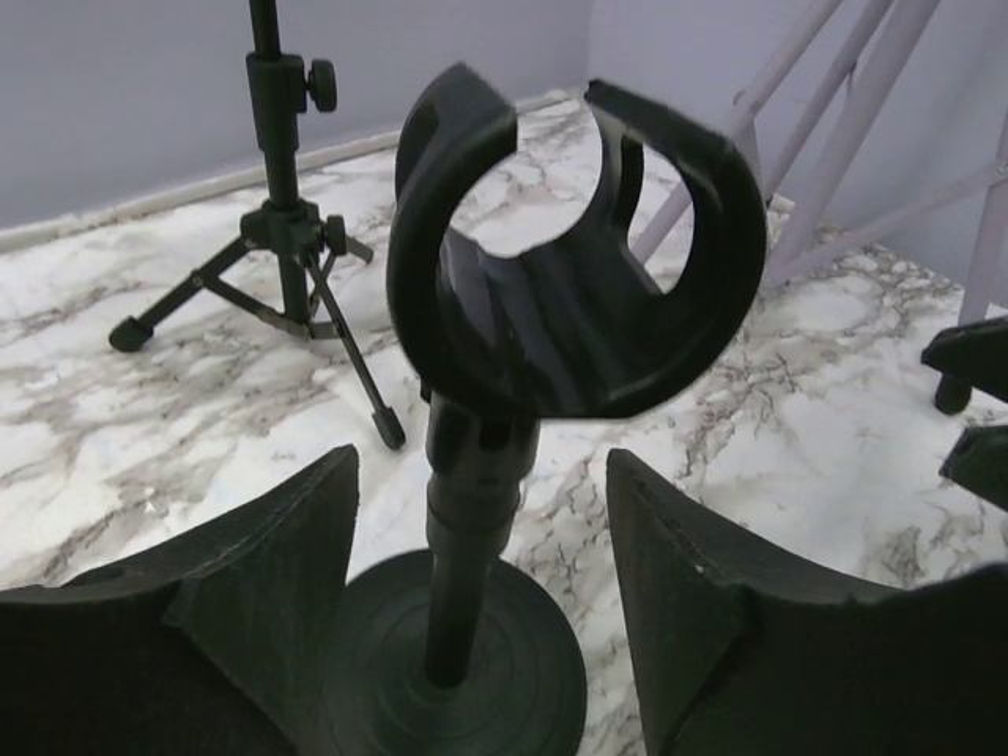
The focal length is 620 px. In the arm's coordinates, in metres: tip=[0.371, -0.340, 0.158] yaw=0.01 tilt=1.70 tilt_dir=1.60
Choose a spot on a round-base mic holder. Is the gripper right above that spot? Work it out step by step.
Round-base mic holder: at (520, 700)
Going straight down, the gripper lands at: (451, 655)
Offset right in the picture ≈ 0.028 m
Offset up in the picture ≈ -0.006 m
Picture right, in the arm's axes = (cos(yaw), sin(yaw)) = (cos(0.01), sin(0.01)) = (1.000, 0.010)
Picture up, in the arm's axes = (-sin(yaw), cos(yaw)) = (-0.010, 1.000)
Move = offset right × picture right + offset up × picture up = 0.028 × (1.000, 0.010) + (-0.006) × (-0.010, 1.000) = (0.028, -0.006) m
New position = tip + move = (0.371, -0.340) + (0.028, -0.006) = (0.399, -0.346) m
Distance to move = √(0.028² + (-0.006)²) = 0.029 m
Lined up (within 0.02 m)? 0.029 ≥ 0.02, so no
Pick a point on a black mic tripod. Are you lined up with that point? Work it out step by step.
Black mic tripod: at (289, 227)
Going straight down, the gripper lands at: (451, 655)
Offset right in the picture ≈ -0.095 m
Offset up in the picture ≈ 0.177 m
Picture right, in the arm's axes = (cos(yaw), sin(yaw)) = (cos(0.01), sin(0.01)) = (1.000, 0.010)
Picture up, in the arm's axes = (-sin(yaw), cos(yaw)) = (-0.010, 1.000)
Move = offset right × picture right + offset up × picture up = -0.095 × (1.000, 0.010) + 0.177 × (-0.010, 1.000) = (-0.097, 0.176) m
New position = tip + move = (0.371, -0.340) + (-0.097, 0.176) = (0.274, -0.164) m
Distance to move = √((-0.097)² + 0.176²) = 0.201 m
Lined up (within 0.02 m)? 0.201 ≥ 0.02, so no
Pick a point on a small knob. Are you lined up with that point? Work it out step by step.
Small knob: at (320, 74)
Going straight down, the gripper lands at: (451, 655)
Offset right in the picture ≈ -0.078 m
Offset up in the picture ≈ 0.188 m
Picture right, in the arm's axes = (cos(yaw), sin(yaw)) = (cos(0.01), sin(0.01)) = (1.000, 0.010)
Picture up, in the arm's axes = (-sin(yaw), cos(yaw)) = (-0.010, 1.000)
Move = offset right × picture right + offset up × picture up = -0.078 × (1.000, 0.010) + 0.188 × (-0.010, 1.000) = (-0.080, 0.187) m
New position = tip + move = (0.371, -0.340) + (-0.080, 0.187) = (0.291, -0.153) m
Distance to move = √((-0.080)² + 0.187²) = 0.203 m
Lined up (within 0.02 m)? 0.203 ≥ 0.02, so no
